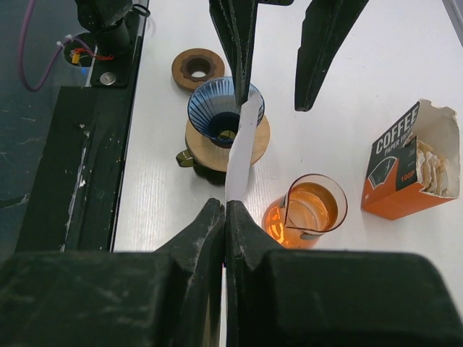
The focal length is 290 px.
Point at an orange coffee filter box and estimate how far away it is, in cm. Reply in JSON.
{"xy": [414, 166], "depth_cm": 35.7}
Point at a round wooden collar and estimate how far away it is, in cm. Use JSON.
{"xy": [192, 61], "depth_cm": 53.9}
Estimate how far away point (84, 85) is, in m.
0.531
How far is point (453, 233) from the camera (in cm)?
45.8
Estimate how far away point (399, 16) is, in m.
0.655
